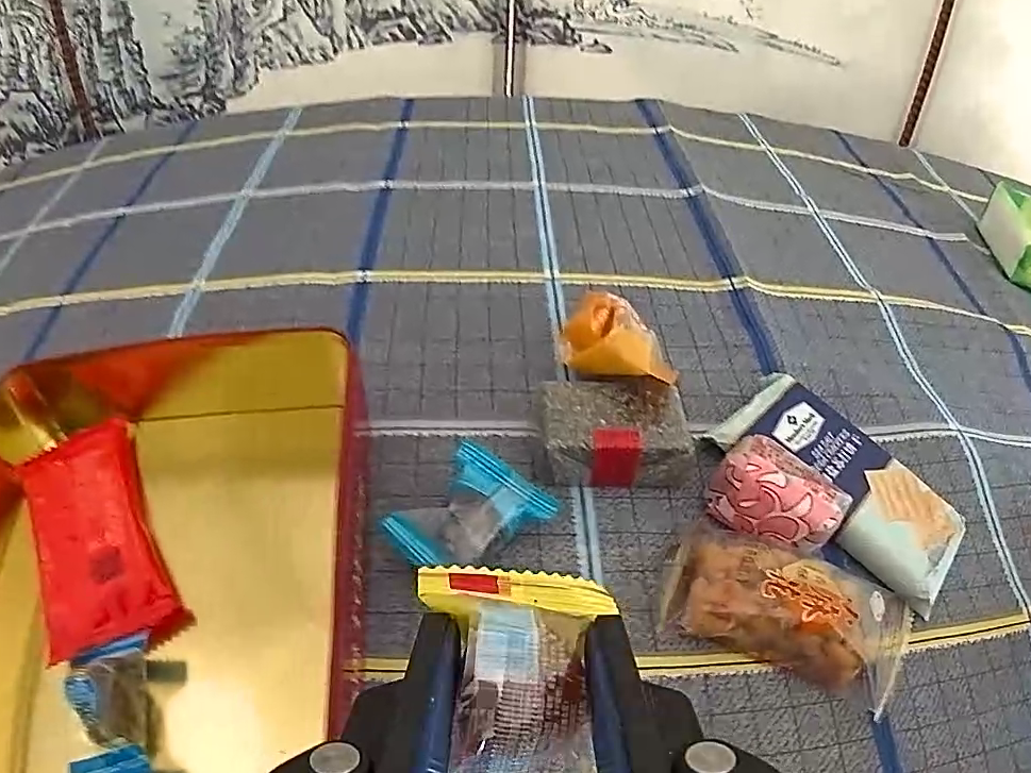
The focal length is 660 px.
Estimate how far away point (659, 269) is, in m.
0.365
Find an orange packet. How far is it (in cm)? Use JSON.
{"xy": [610, 337], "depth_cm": 26.2}
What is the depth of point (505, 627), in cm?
11.2
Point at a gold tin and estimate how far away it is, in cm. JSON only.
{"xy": [275, 427], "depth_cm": 27.8}
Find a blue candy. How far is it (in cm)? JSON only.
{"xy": [471, 507], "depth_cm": 23.2}
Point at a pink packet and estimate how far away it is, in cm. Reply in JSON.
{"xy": [775, 497], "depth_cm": 23.4}
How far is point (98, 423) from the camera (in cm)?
26.4
